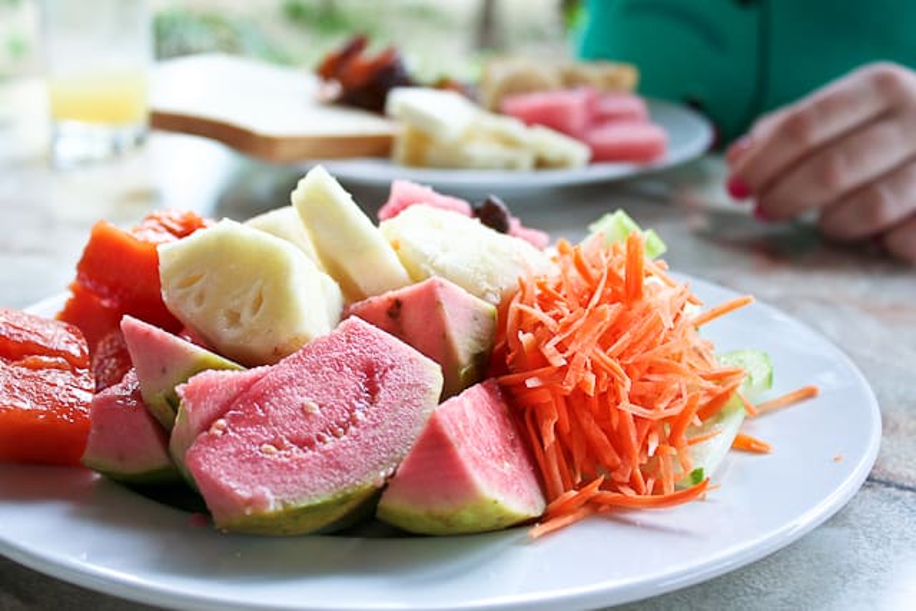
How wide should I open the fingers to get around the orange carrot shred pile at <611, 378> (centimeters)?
about 7.5 cm
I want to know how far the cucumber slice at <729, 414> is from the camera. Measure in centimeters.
about 48.5 cm
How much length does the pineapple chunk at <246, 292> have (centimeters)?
about 5.3 cm
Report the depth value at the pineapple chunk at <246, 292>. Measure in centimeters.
about 45.9 cm
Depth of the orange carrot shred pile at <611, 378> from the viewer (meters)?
about 0.463 m
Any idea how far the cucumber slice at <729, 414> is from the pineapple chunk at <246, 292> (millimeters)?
about 146 mm
